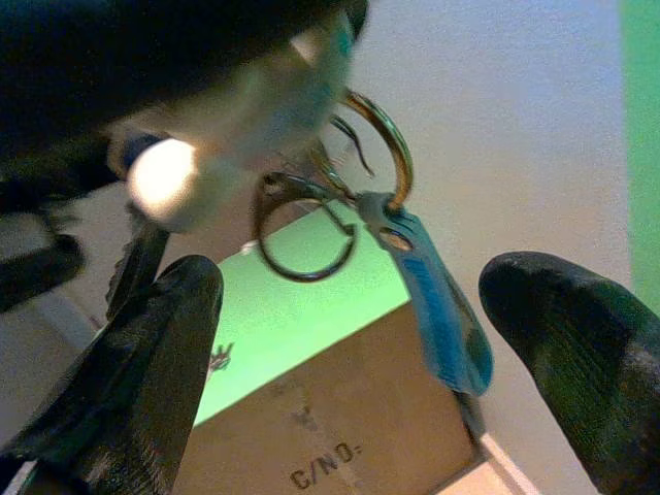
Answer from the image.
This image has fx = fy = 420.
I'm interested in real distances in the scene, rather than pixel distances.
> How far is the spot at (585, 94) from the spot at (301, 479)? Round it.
28 inches
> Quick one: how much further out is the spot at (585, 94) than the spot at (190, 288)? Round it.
5 inches
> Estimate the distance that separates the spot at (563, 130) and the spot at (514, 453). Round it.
26 inches
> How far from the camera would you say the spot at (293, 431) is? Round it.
26 inches
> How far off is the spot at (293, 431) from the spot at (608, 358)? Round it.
26 inches
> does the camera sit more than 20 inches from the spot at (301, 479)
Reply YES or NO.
YES
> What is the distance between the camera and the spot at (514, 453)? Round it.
28 inches
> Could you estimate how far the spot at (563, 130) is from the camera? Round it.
9 inches
